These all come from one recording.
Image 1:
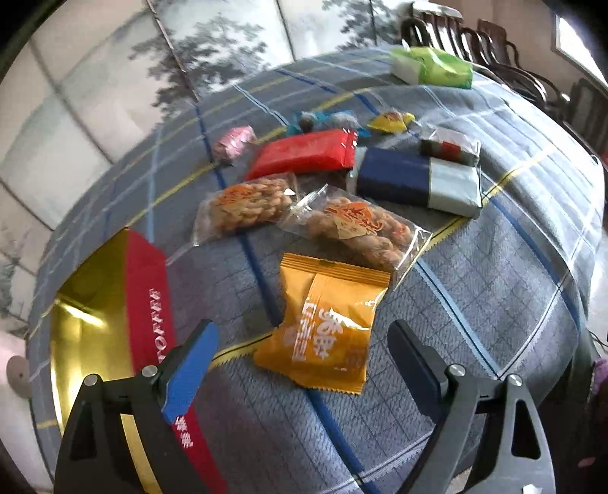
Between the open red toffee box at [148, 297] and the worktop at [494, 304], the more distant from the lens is the open red toffee box.
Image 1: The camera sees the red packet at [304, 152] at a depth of 20.2 centimeters.
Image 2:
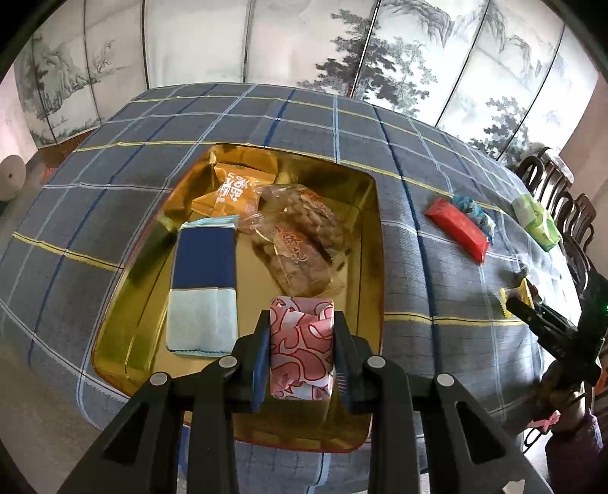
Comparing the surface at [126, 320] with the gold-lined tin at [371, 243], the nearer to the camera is the surface at [126, 320].
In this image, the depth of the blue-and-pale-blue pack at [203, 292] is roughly 16.1 centimeters.
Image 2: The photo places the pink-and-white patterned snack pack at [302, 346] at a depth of 9.8 centimeters.
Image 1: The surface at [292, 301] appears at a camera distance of 12.6 centimeters.
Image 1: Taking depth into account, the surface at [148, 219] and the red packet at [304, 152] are 20.2 centimeters apart.
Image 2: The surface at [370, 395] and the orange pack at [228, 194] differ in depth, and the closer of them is the surface at [370, 395].
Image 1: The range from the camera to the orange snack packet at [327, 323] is 11.5 centimeters.
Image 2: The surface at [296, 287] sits 17.8 centimeters from the camera.
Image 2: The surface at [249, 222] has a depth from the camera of 20.7 centimeters.
